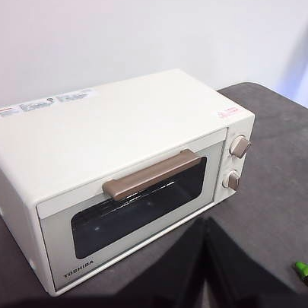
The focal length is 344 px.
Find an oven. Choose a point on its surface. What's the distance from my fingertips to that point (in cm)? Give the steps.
Where the fingertips would meet: at (206, 242), depth ~ 12.3 cm
Oven: at (115, 167), depth ~ 41.4 cm
Forward = object depth - fingertip depth = 41.4 - 12.3 = 29.1 cm
Right of the fingertips ~ -10.7 cm
Down from the fingertips ~ -2.0 cm
Distance = sqrt(forward**2 + right**2 + down**2) = sqrt(29.1**2 + (-10.7)**2 + (-2.0)**2) = 31.1 cm
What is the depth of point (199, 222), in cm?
12.6
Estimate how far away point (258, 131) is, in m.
0.924
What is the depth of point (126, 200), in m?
0.461
